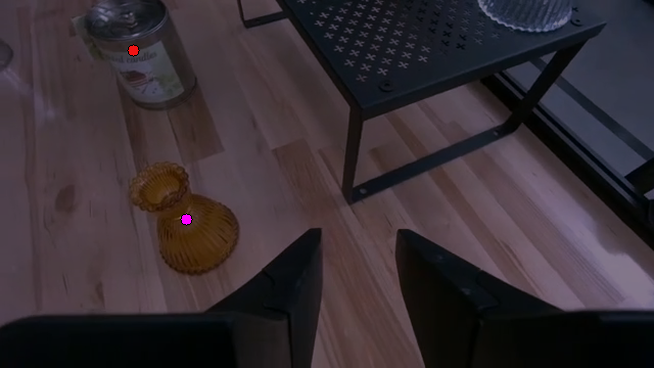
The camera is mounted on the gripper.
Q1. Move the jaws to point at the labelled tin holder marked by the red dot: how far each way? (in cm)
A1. Left: 19.8 cm and up: 6.6 cm.

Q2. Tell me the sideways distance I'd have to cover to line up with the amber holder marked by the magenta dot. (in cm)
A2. Left: 11.9 cm.

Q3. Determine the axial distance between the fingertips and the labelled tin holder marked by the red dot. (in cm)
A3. 23.5 cm.

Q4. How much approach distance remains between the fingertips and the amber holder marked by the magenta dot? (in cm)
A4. 12.2 cm.

